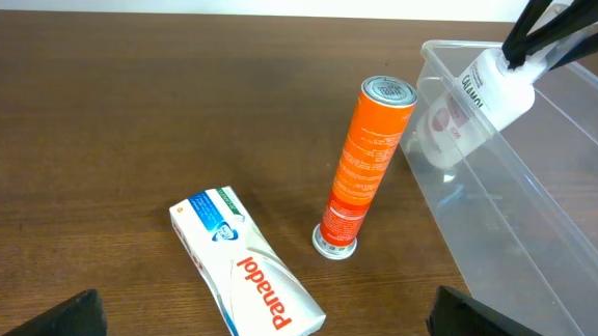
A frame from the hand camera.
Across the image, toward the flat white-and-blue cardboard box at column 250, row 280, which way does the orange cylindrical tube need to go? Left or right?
Left
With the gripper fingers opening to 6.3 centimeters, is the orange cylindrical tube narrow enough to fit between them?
Yes
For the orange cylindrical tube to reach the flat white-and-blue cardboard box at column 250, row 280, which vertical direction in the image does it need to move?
Down
